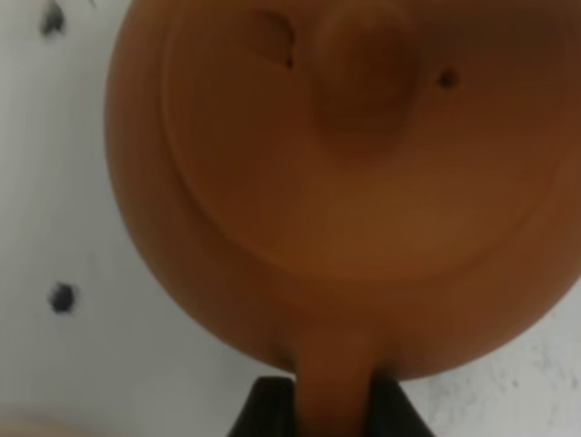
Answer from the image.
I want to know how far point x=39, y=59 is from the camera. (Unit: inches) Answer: In this image, the depth of point x=39, y=59 is roughly 9.2 in.
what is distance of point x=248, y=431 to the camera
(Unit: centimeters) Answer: The estimated depth of point x=248, y=431 from the camera is 10.1 cm.
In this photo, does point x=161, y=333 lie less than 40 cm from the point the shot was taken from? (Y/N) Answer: Y
